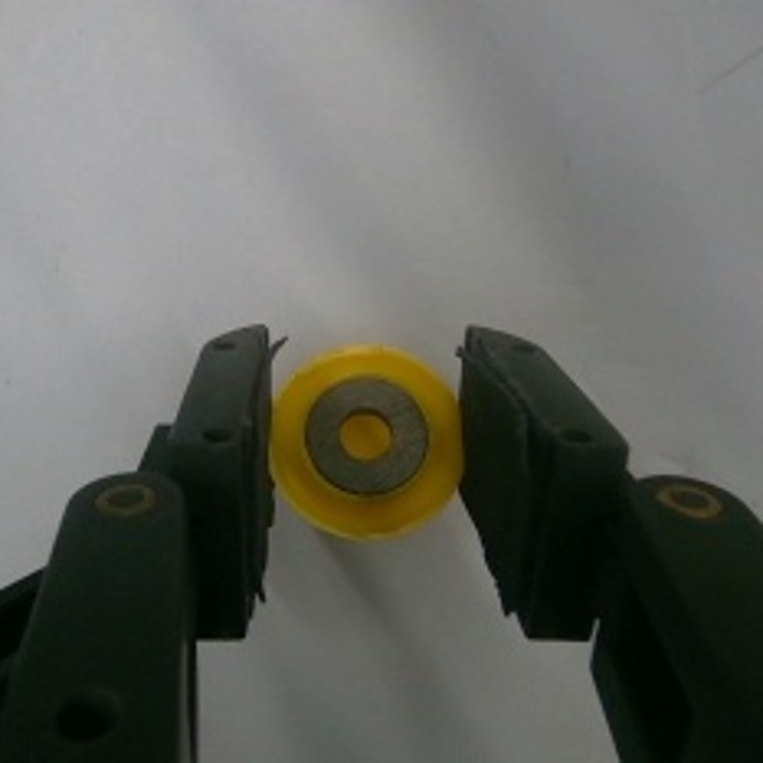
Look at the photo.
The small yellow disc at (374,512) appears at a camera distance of 8.9 cm.
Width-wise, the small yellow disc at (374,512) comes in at 2.3 cm.
